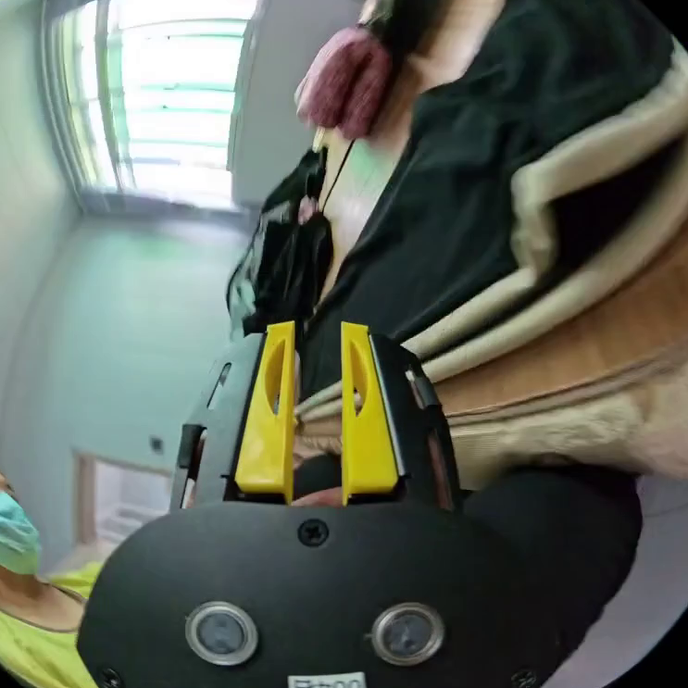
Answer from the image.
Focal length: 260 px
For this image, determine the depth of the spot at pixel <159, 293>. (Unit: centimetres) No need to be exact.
249 centimetres
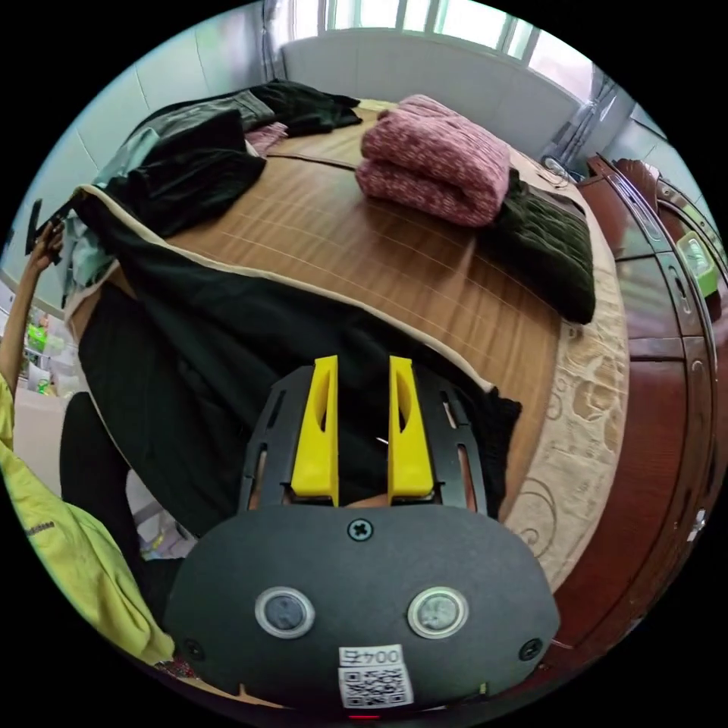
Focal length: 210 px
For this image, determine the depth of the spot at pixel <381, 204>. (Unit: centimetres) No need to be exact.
33 centimetres
